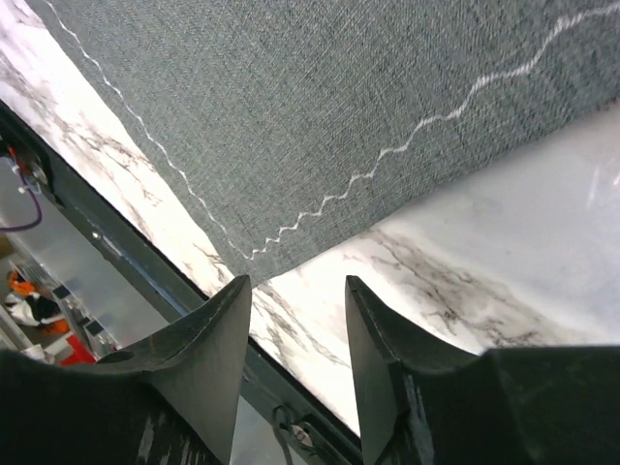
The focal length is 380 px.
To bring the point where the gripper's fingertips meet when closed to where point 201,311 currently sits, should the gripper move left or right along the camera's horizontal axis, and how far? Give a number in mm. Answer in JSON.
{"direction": "left", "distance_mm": 25}

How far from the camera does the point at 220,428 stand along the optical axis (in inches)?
3.92

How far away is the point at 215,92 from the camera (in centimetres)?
19.5

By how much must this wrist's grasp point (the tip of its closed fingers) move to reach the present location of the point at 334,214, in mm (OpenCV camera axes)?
(17, -30, 41)

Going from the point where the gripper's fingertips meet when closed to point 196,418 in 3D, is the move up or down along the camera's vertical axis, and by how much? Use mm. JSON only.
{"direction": "down", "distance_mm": 19}

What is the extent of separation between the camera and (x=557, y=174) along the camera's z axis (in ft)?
0.392

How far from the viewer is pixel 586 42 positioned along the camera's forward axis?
0.323 ft

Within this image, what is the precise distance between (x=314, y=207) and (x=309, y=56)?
2.88 inches

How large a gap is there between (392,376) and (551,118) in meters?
0.096

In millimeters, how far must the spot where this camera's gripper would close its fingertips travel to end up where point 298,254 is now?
77

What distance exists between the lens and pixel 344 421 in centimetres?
31.6

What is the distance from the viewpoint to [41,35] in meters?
0.285

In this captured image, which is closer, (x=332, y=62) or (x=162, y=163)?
(x=332, y=62)

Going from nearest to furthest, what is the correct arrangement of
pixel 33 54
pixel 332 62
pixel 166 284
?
1. pixel 332 62
2. pixel 33 54
3. pixel 166 284

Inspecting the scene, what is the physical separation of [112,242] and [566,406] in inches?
19.34

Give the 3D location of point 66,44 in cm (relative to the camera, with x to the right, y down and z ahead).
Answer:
(-17.0, -13.1, 25.9)

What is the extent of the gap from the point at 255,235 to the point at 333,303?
0.066 metres

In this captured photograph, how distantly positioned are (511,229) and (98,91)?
27.9 centimetres

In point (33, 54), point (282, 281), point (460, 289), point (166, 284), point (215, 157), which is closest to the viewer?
point (460, 289)

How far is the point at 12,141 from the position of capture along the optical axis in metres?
0.460

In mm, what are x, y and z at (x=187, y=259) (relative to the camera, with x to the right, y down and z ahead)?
(-112, 22, 340)

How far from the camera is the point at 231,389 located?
0.370 feet

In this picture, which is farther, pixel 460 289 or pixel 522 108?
pixel 460 289

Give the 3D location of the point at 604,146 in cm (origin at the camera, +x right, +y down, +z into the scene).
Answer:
(8.4, -2.5, 10.8)

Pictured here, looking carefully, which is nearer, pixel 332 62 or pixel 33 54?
pixel 332 62

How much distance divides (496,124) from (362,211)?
0.070 meters

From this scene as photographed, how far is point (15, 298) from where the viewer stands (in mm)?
1967
